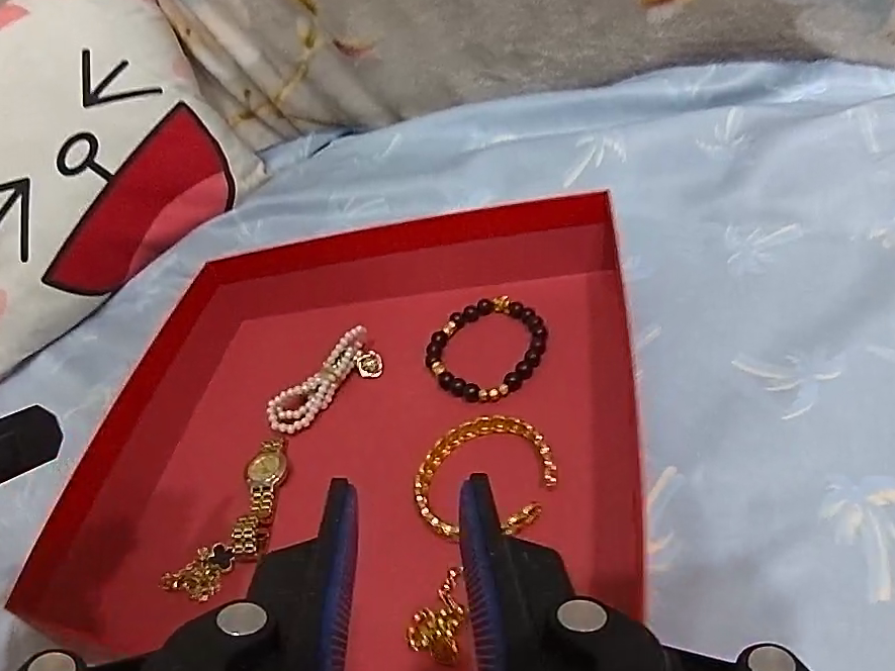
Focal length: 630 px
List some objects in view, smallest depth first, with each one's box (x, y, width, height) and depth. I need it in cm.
gold wristwatch: [162, 437, 127, 165]; 25.1 cm
pearl bracelet: [266, 325, 117, 111]; 31.0 cm

